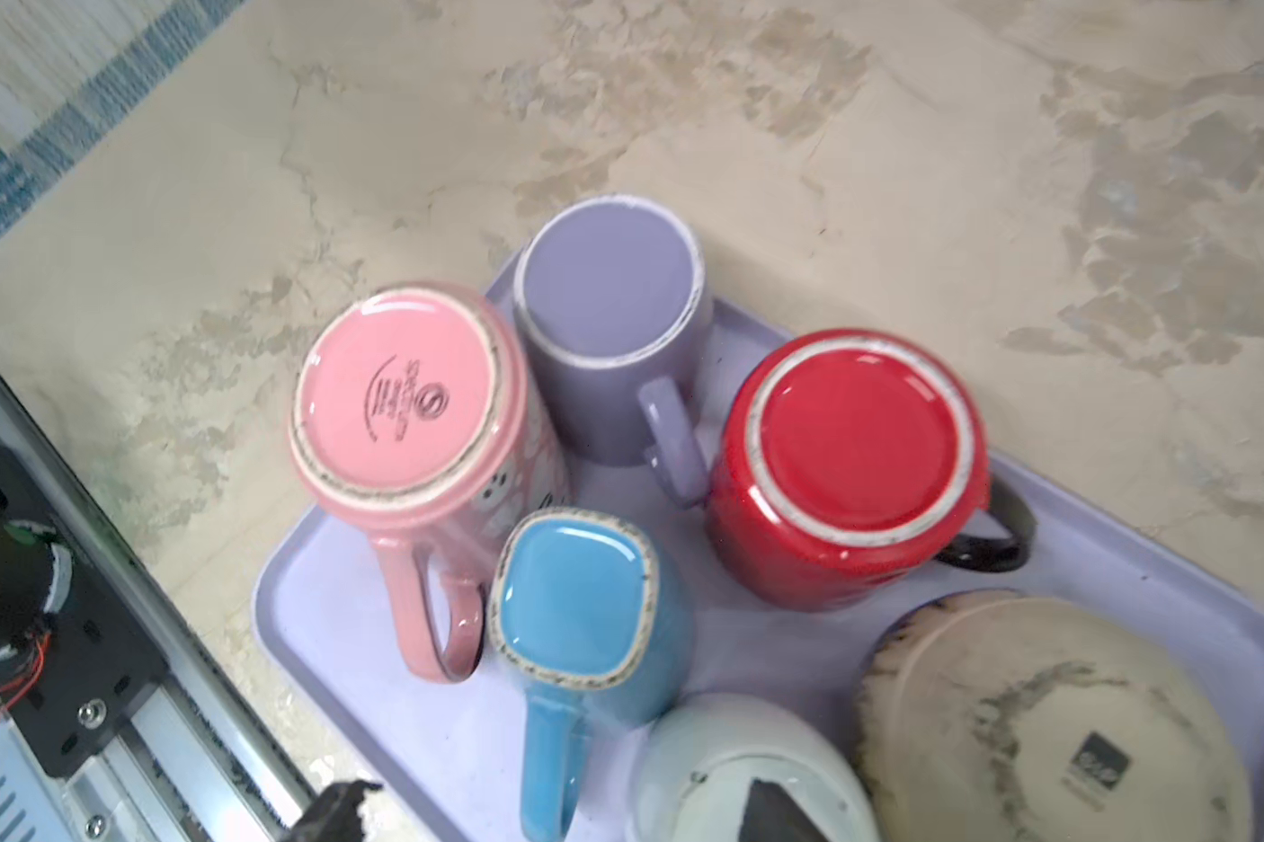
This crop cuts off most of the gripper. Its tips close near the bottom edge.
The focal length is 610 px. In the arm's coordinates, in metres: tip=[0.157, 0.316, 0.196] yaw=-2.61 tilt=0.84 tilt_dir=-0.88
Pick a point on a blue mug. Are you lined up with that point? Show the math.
Blue mug: pixel (591, 621)
Where the gripper would land, going straight down: (622, 759)
Error right in the image ≈ -0.001 m
Error up in the image ≈ 0.040 m
Image right, in the arm's axes = (cos(yaw), sin(yaw)) = (cos(-2.61), sin(-2.61)) = (-0.862, -0.507)
Image up, in the arm's axes = (-sin(yaw), cos(yaw)) = (0.507, -0.862)
Move = error right · image right + error up · image up = -0.001 · (-0.862, -0.507) + 0.040 · (0.507, -0.862) = (0.021, -0.034) m
Target = tip + move = (0.157, 0.316) + (0.021, -0.034) = (0.178, 0.282) m
Distance to move = √(0.021² + (-0.034)²) = 0.040 m
Lined up (within 0.02 m)? 0.040 ≥ 0.02, so no
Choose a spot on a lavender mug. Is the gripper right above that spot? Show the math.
Lavender mug: pixel (614, 306)
Where the gripper would land, going straight down: (622, 759)
Error right in the image ≈ 0.009 m
Error up in the image ≈ 0.152 m
Image right, in the arm's axes = (cos(yaw), sin(yaw)) = (cos(-2.61), sin(-2.61)) = (-0.862, -0.507)
Image up, in the arm's axes = (-sin(yaw), cos(yaw)) = (0.507, -0.862)
Move = error right · image right + error up · image up = 0.009 · (-0.862, -0.507) + 0.152 · (0.507, -0.862) = (0.069, -0.136) m
Target = tip + move = (0.157, 0.316) + (0.069, -0.136) = (0.226, 0.180) m
Distance to move = √(0.069² + (-0.136)²) = 0.153 m
Lined up (within 0.02 m)? 0.153 ≥ 0.02, so no
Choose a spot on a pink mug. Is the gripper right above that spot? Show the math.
Pink mug: pixel (422, 441)
Where the gripper would land, going straight down: (622, 759)
Error right in the image ≈ -0.053 m
Error up in the image ≈ 0.094 m
Image right, in the arm's axes = (cos(yaw), sin(yaw)) = (cos(-2.61), sin(-2.61)) = (-0.862, -0.507)
Image up, in the arm's axes = (-sin(yaw), cos(yaw)) = (0.507, -0.862)
Move = error right · image right + error up · image up = -0.053 · (-0.862, -0.507) + 0.094 · (0.507, -0.862) = (0.093, -0.054) m
Target = tip + move = (0.157, 0.316) + (0.093, -0.054) = (0.250, 0.262) m
Distance to move = √(0.093² + (-0.054)²) = 0.108 m
Lined up (within 0.02 m)? 0.108 ≥ 0.02, so no
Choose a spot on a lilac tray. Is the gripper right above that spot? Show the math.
Lilac tray: pixel (440, 738)
Where the gripper would land, going straight down: (622, 759)
Error right in the image ≈ -0.082 m
Error up in the image ≈ 0.008 m
Image right, in the arm's axes = (cos(yaw), sin(yaw)) = (cos(-2.61), sin(-2.61)) = (-0.862, -0.507)
Image up, in the arm's axes = (-sin(yaw), cos(yaw)) = (0.507, -0.862)
Move = error right · image right + error up · image up = -0.082 · (-0.862, -0.507) + 0.008 · (0.507, -0.862) = (0.075, 0.035) m
Target = tip + move = (0.157, 0.316) + (0.075, 0.035) = (0.232, 0.351) m
Distance to move = √(0.075² + 0.035²) = 0.083 m
Lined up (within 0.02 m)? 0.083 ≥ 0.02, so no
